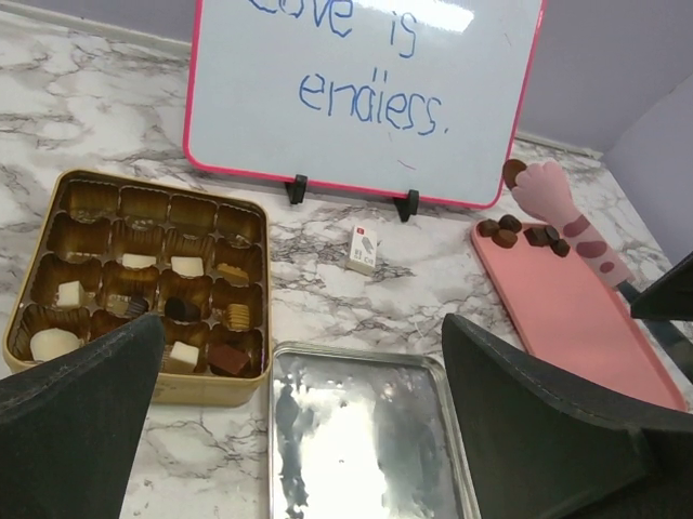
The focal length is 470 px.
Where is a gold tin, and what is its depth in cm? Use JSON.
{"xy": [117, 215], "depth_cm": 41.8}
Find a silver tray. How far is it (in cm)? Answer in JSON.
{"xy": [365, 446], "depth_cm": 41.0}
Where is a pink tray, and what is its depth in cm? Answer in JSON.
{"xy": [578, 330], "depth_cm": 60.8}
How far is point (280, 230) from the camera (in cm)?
51.9
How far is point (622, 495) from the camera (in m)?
0.062
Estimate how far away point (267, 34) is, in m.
0.486
